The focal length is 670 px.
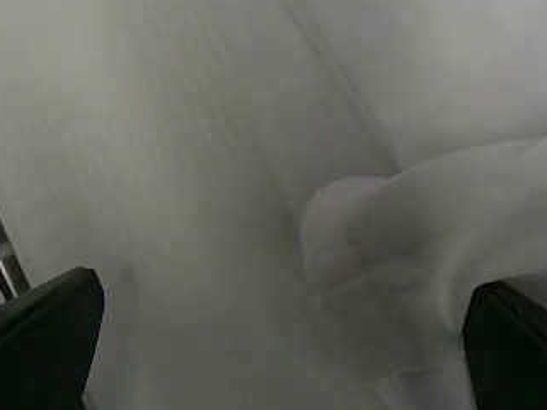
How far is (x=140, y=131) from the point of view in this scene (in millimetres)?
165

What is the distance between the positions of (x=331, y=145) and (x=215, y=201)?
3.2 cm

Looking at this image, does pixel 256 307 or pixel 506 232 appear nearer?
pixel 506 232

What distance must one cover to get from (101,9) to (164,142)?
35 mm

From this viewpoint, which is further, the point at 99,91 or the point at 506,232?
the point at 99,91

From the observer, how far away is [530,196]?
0.136 meters

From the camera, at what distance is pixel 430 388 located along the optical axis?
0.506 feet

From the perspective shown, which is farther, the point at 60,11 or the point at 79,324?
the point at 60,11

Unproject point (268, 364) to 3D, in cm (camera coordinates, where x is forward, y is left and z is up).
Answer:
(16.7, 0.1, -4.0)

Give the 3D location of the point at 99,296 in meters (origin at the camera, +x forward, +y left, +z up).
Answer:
(0.152, 0.039, -0.021)

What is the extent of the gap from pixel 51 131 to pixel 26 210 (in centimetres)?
2.3

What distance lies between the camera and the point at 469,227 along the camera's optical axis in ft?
0.462

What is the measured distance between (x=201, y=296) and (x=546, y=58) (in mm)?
97

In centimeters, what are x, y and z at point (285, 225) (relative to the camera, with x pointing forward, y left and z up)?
(15.8, -0.3, -0.5)

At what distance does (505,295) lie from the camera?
0.405 ft

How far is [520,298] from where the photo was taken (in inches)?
4.74

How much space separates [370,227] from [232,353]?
1.99 inches

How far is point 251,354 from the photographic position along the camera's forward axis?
0.168 m

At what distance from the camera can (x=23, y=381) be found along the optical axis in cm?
11.0

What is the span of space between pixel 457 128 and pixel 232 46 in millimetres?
54

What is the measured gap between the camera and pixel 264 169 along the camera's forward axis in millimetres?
157
